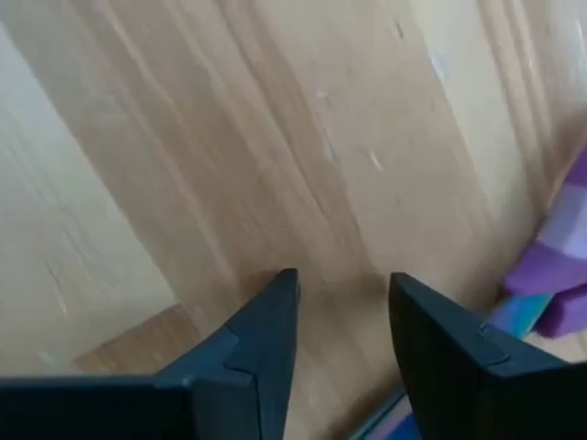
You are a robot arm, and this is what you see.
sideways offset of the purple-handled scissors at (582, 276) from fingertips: Right 2.9 inches
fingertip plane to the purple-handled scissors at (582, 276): 0.4 inches
